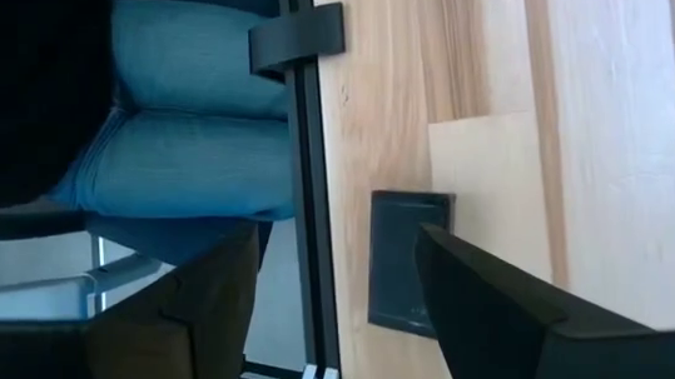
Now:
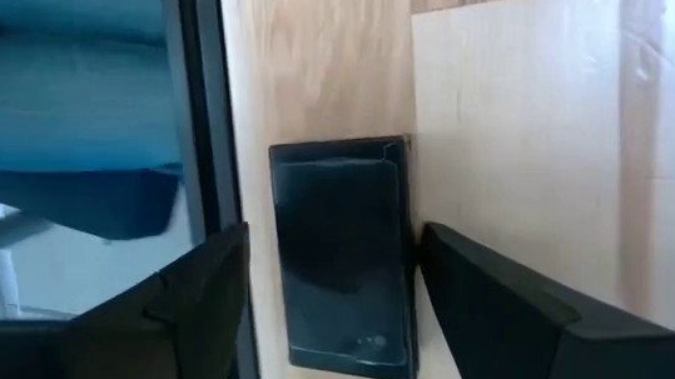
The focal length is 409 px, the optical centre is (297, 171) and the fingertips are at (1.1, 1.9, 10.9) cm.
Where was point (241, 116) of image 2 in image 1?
[332, 182]
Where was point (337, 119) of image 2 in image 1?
[388, 183]
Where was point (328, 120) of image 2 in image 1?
[383, 183]
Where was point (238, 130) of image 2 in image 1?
[330, 191]
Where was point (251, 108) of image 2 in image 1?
[338, 177]
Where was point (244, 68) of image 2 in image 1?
[335, 153]
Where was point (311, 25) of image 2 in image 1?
[372, 129]
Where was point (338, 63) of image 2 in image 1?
[388, 152]
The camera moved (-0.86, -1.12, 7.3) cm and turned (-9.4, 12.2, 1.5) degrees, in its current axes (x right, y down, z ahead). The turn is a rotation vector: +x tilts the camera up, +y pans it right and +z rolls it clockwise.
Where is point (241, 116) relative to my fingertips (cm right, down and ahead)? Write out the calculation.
In image 1: (332, 182)
Lens distortion: small
Corrected for the turn = (332, 182) rotated by (9.4, -12.2, -1.5) degrees = (244, 114)
Disparity in x = 244 - 241 = 3 px, too small to triangulate
Depth ~ 9.9 cm
Right of the camera = (x - centre x) * depth / focal length = (241 - 297) * 9.9 / 409 = -1.4 cm
Down from the camera = (y - centre y) * depth / focal length = (116 - 171) * 9.9 / 409 = -1.3 cm
Offset = (right, down, depth) - fingertips = (-1.4, -1.3, 9.9) - (1.1, 1.9, 10.9) = (-2.5, -3.2, -1.0) cm
Between the fingers? no
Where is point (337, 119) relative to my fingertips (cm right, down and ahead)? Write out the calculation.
In image 1: (388, 183)
Lens distortion: small
Corrected for the turn = (388, 183) rotated by (9.4, -12.2, -1.5) degrees = (299, 115)
Disparity in x = 299 - 337 = -38 px
Pixels from centre = 299 - 297 = 2 px
Depth = (focal length * move right - pixels from centre * move ahead) / disparity = (409 * (-0.86) - 2 * 7.3) / (-38) = (-351.74 - 14.6) / (-38) = -366.34 / (-38) = 9.6 cm
Right of the camera = (x - centre x) * depth / focal length = (337 - 297) * 9.6 / 409 = 0.9 cm
Down from the camera = (y - centre y) * depth / focal length = (119 - 171) * 9.6 / 409 = -1.2 cm
Offset = (right, down, depth) - fingertips = (0.9, -1.2, 9.6) - (1.1, 1.9, 10.9) = (-0.2, -3.1, -1.3) cm
Between the fingers? no
